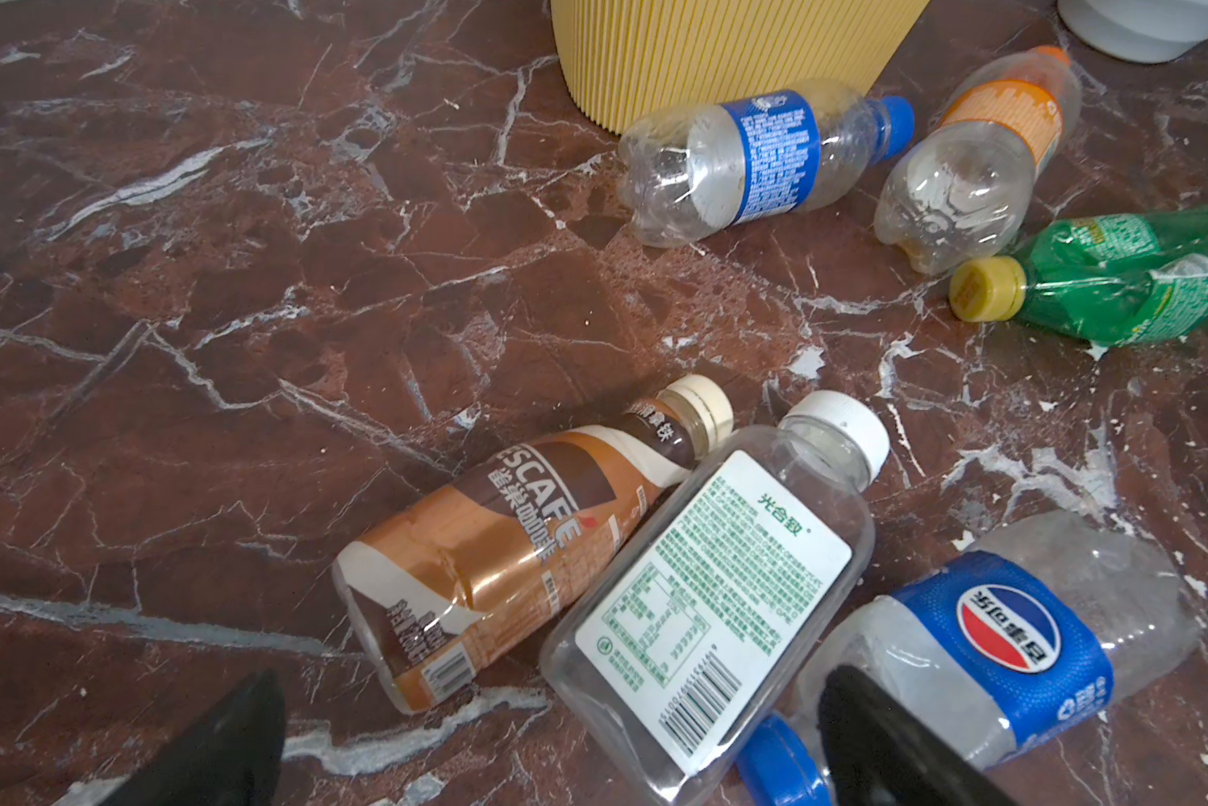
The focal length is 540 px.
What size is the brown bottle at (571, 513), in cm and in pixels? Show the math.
Real size ≈ 16.0 cm
Opposite edges: (362, 643), (731, 415)
Size in pixels = √((731 - 362)² + (643 - 415)²) = 434 px
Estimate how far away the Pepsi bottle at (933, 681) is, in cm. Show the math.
Real size ≈ 15.9 cm
Opposite edges: (746, 782), (1167, 556)
Size in pixels = √((1167 - 746)² + (782 - 556)²) = 478 px
Distance = focal length · real size / size in pixels = 540 · 15.9 / 478 = 18.0 cm
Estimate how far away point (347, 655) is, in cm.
21.4
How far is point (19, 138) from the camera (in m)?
0.319
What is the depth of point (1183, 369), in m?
0.282
